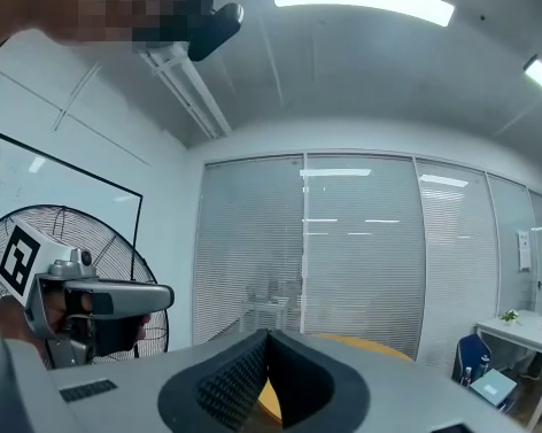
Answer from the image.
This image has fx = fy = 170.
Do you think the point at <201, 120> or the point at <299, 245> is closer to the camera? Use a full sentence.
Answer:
Of the point at <299, 245> and the point at <201, 120>, the one nearer the lens is the point at <299, 245>.
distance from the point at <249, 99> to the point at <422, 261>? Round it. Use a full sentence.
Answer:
distance from the point at <249, 99> to the point at <422, 261> is roughly 2.8 m
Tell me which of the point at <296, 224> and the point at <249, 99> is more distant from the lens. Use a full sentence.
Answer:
In terms of distance to the camera, between the point at <296, 224> and the point at <249, 99> the larger belongs to the point at <249, 99>.
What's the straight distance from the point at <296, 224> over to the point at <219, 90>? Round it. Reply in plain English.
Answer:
Straight-line distance, the point at <296, 224> to the point at <219, 90>: 2.1 m.
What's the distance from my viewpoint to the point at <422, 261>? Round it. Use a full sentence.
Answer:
In this image, the depth of the point at <422, 261> is roughly 1.3 m.
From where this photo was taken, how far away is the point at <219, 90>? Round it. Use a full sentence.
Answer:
The estimated depth of the point at <219, 90> from the camera is 2.1 m.
